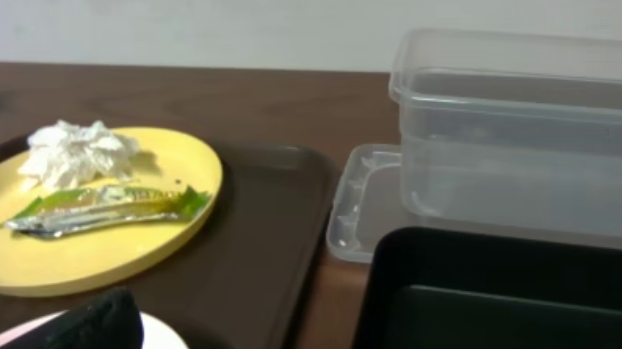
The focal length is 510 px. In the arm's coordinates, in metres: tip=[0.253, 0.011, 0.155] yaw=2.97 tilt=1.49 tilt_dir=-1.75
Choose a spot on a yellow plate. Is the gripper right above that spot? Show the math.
Yellow plate: pixel (18, 265)
Where the gripper would land: below the picture
Offset right in the picture ≈ -0.234 m
Offset up in the picture ≈ 0.178 m
Picture right, in the arm's axes = (cos(yaw), sin(yaw)) = (cos(2.97), sin(2.97)) = (-0.985, 0.171)
Picture up, in the arm's axes = (-sin(yaw), cos(yaw)) = (-0.171, -0.985)
Move = offset right * picture right + offset up * picture up = -0.234 * (-0.985, 0.171) + 0.178 * (-0.171, -0.985) = (0.200, -0.215) m
New position = tip + move = (0.253, 0.011) + (0.200, -0.215) = (0.453, -0.204) m
Distance to move = sqrt(0.200^2 + (-0.215)^2) = 0.294 m
Lined up (within 0.02 m)? 0.294 >= 0.02, so no
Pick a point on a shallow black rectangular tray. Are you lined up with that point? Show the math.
Shallow black rectangular tray: pixel (499, 343)
Where the gripper would land: below the picture
Offset right in the picture ≈ 0.065 m
Offset up in the picture ≈ 0.129 m
Picture right, in the arm's axes = (cos(yaw), sin(yaw)) = (cos(2.97), sin(2.97)) = (-0.985, 0.171)
Picture up, in the arm's axes = (-sin(yaw), cos(yaw)) = (-0.171, -0.985)
Move = offset right * picture right + offset up * picture up = 0.065 * (-0.985, 0.171) + 0.129 * (-0.171, -0.985) = (-0.086, -0.116) m
New position = tip + move = (0.253, 0.011) + (-0.086, -0.116) = (0.167, -0.105) m
Distance to move = sqrt((-0.086)^2 + (-0.116)^2) = 0.144 m
Lined up (within 0.02 m)? 0.144 >= 0.02, so no
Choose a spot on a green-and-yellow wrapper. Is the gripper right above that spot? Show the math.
Green-and-yellow wrapper: pixel (77, 210)
Where the gripper would land: below the picture
Offset right in the picture ≈ -0.215 m
Offset up in the picture ≈ 0.221 m
Picture right, in the arm's axes = (cos(yaw), sin(yaw)) = (cos(2.97), sin(2.97)) = (-0.985, 0.171)
Picture up, in the arm's axes = (-sin(yaw), cos(yaw)) = (-0.171, -0.985)
Move = offset right * picture right + offset up * picture up = -0.215 * (-0.985, 0.171) + 0.221 * (-0.171, -0.985) = (0.174, -0.254) m
New position = tip + move = (0.253, 0.011) + (0.174, -0.254) = (0.427, -0.243) m
Distance to move = sqrt(0.174^2 + (-0.254)^2) = 0.308 m
Lined up (within 0.02 m)? 0.308 >= 0.02, so no
